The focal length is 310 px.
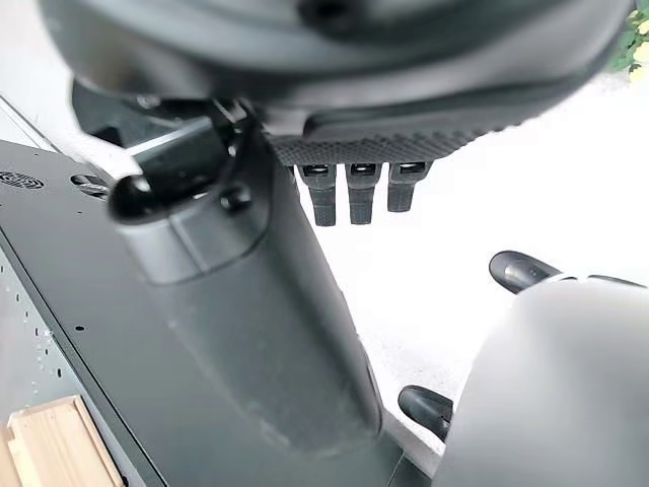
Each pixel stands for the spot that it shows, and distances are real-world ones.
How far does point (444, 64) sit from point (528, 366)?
16.5 centimetres

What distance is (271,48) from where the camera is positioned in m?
0.048

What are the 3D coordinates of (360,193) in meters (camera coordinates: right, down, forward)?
(0.019, -0.030, 0.153)

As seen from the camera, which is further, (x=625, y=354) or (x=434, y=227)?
(x=434, y=227)

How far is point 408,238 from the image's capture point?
1.950ft

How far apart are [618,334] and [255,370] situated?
18.9 centimetres

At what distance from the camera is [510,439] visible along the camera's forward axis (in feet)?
0.432

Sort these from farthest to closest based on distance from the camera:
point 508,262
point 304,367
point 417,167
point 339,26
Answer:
point 508,262
point 417,167
point 304,367
point 339,26

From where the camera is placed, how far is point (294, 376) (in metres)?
0.075

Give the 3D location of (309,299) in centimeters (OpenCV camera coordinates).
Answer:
(-0.3, 1.1, 7.2)

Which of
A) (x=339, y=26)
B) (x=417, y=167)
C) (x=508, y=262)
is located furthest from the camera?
(x=508, y=262)

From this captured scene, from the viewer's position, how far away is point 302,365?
0.075m

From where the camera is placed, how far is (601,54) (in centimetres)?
5.3

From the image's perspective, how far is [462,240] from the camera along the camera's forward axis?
549 mm

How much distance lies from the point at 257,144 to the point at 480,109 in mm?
46

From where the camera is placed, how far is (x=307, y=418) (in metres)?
0.080

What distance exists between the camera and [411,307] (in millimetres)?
593

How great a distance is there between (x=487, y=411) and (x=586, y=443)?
0.042 m

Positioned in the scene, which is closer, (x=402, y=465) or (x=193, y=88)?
(x=193, y=88)

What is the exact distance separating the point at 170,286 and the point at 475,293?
1.868 ft

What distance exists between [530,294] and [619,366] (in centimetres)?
9.1

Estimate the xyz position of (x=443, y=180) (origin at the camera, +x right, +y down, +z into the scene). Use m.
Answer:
(0.221, -0.133, 0.562)

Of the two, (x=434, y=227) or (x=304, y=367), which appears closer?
(x=304, y=367)
